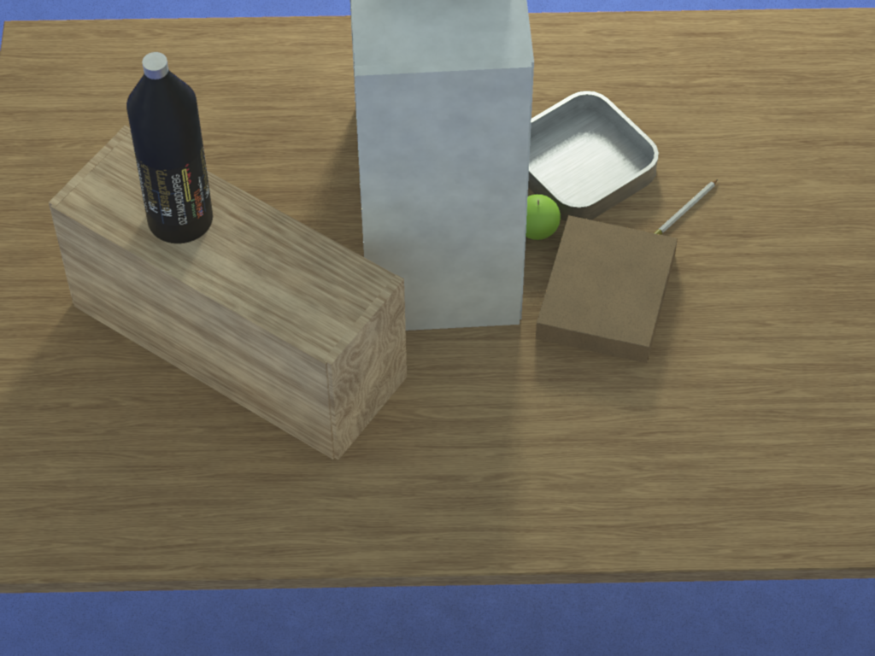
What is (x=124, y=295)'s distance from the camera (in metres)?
2.999

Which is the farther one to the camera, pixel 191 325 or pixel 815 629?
pixel 815 629

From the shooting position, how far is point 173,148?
8.983ft

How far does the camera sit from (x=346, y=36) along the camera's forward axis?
3.420 metres

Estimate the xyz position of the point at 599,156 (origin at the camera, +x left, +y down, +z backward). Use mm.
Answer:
(-243, -257, -3275)

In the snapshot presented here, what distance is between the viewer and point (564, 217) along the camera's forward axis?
10.513 ft

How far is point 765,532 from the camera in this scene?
290.9 centimetres

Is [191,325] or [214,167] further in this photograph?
[214,167]

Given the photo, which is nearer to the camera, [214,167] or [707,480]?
[707,480]

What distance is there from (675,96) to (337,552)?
0.935 meters

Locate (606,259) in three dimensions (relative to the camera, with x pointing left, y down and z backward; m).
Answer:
(-0.241, -0.098, -3.119)

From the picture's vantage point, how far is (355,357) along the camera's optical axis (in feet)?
9.345

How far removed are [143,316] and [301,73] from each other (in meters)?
0.559

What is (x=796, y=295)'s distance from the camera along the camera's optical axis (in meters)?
3.132

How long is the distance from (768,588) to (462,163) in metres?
1.132

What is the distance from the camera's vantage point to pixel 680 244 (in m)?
3.184

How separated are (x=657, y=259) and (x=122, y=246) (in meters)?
0.764

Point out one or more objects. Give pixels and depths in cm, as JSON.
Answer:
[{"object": "bottle", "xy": [169, 154], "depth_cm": 274.5}, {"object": "pencil", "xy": [686, 207], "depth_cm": 321.2}]
